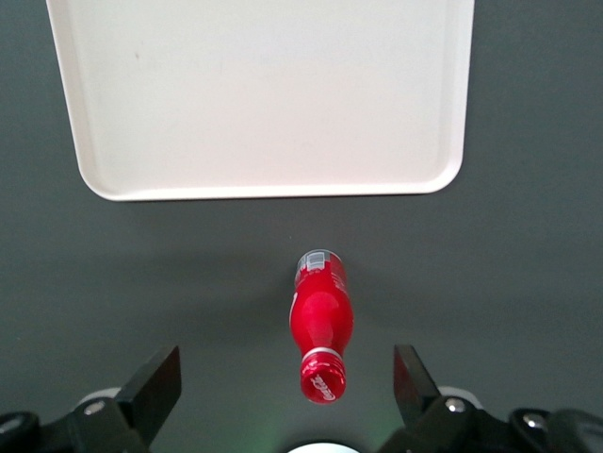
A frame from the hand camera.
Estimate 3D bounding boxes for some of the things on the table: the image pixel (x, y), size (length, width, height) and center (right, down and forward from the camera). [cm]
red bottle: [321, 314], [4.6, 4.2, 18.3], [1.7, 6.3, 30.8] cm

